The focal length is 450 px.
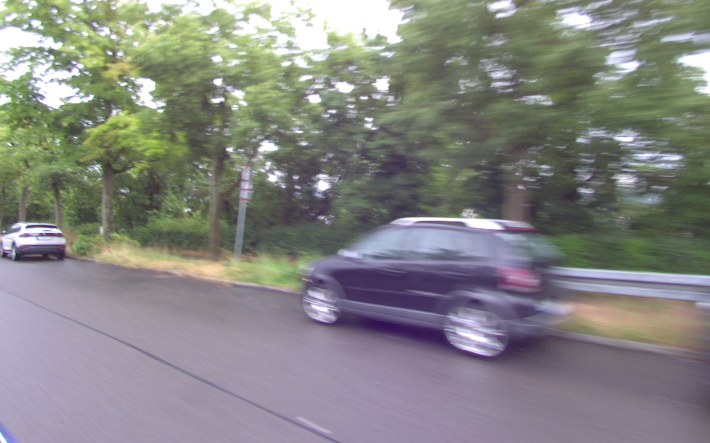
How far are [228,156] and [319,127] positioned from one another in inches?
149

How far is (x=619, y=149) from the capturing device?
9512 mm

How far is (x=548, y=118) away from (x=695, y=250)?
4522 millimetres

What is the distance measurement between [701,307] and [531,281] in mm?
2346

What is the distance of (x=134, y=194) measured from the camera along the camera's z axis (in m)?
25.1

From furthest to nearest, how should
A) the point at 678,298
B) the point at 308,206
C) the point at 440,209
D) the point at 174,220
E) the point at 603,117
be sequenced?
1. the point at 174,220
2. the point at 308,206
3. the point at 440,209
4. the point at 603,117
5. the point at 678,298

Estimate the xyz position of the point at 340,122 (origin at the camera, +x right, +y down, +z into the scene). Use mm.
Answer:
(-404, -2659, 12422)

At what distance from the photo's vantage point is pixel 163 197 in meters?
27.6

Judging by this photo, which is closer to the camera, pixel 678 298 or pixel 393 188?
pixel 678 298

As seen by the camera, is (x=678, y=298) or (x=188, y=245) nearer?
(x=678, y=298)

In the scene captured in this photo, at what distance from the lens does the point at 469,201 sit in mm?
11577

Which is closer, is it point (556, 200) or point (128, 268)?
point (556, 200)

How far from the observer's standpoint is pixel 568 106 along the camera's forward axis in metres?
7.01

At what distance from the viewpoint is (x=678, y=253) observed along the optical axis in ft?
28.4

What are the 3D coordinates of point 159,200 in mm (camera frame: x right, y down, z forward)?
(-11371, -1181, 26322)

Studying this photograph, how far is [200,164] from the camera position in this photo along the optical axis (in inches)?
627

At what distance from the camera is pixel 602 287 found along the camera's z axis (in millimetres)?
6072

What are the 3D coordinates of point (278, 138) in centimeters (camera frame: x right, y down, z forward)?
(-203, -217, 1204)

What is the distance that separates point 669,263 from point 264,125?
951 centimetres

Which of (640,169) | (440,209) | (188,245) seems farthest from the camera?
(188,245)

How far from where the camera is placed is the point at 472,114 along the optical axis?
25.1 feet

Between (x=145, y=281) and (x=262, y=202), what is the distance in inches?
216

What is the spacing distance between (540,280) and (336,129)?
34.0 ft
